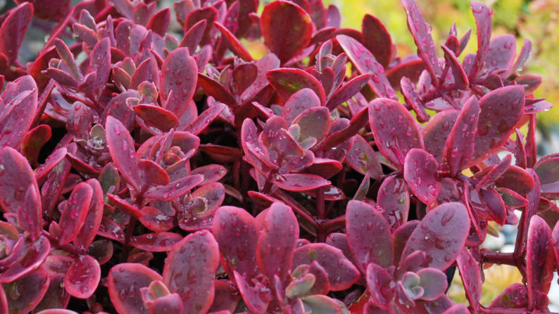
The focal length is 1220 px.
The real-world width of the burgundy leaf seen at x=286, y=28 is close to 1.9 centimeters.
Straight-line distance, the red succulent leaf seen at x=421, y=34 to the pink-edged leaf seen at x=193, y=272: 12.2 centimeters.
